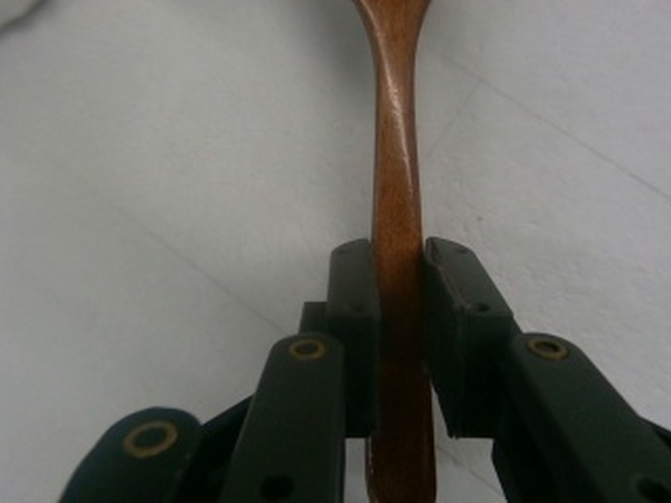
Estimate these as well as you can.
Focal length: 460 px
So how far away from us is the brown handle at <397, 260> in this picture? [mm] A rough figure will do.
roughly 94 mm
How far away does the surface at <296, 51> sit from the point where this was shot? [mm] A rough figure will do.
roughly 139 mm
depth of the surface at <246, 292>
[mm] A rough figure will do.
roughly 134 mm
The surface at <621, 252> further away than the surface at <412, 269>? True or false?
true
Give the depth of the surface at <284, 294> relative to the camera. [mm] A rough figure will do.
roughly 133 mm
Between the brown handle at <397, 260> and the surface at <282, 307>, what's the distance? [mm] A rough figure will do.
roughly 50 mm
